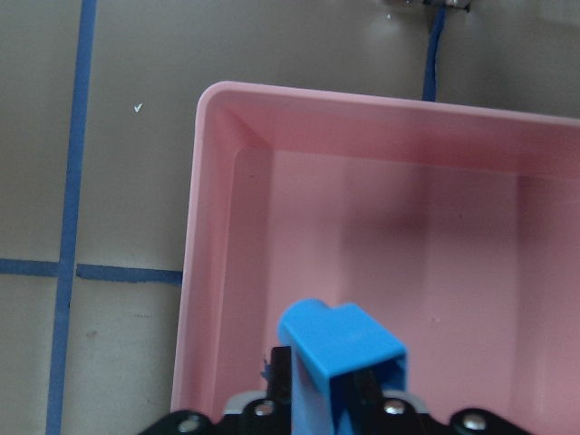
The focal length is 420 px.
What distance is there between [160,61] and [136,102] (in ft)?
0.113

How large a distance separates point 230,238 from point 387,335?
0.505 feet

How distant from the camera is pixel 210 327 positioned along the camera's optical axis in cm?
27.7

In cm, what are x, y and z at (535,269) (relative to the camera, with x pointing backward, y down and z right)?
(-31.0, 3.7, 17.9)

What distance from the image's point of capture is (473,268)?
1.008 ft

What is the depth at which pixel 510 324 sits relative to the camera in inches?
12.14

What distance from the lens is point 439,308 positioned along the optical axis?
30.5 cm

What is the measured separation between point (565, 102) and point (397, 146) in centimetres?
15.4

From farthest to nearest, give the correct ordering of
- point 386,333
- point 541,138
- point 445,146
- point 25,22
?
point 25,22 > point 445,146 > point 541,138 > point 386,333

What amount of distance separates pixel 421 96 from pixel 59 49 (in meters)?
0.261

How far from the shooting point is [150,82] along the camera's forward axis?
0.298m

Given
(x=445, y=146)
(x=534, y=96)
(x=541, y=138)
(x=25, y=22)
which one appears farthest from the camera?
(x=534, y=96)

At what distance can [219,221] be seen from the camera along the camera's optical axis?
28.2cm

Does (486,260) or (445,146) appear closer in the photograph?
(445,146)

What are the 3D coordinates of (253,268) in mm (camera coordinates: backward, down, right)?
(-296, 35, -28)

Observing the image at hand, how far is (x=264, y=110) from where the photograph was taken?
0.721 ft

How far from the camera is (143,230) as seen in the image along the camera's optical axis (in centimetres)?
29.6

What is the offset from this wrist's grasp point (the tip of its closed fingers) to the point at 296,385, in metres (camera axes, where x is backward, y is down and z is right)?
(-0.007, 0.009, -0.011)

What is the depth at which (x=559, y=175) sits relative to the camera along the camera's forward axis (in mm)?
308

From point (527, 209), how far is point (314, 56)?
194mm

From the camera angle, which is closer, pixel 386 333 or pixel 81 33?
pixel 386 333

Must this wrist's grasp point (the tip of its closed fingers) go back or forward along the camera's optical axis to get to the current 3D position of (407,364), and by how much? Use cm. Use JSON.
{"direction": "back", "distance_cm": 1.9}

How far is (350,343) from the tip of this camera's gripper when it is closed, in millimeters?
15

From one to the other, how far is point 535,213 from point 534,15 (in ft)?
0.492

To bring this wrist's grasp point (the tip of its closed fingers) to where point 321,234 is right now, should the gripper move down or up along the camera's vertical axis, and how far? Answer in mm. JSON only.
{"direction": "up", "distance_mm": 47}

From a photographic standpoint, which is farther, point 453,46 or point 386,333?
point 453,46

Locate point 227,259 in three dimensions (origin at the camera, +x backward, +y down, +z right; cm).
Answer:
(-29.5, 2.8, -4.6)
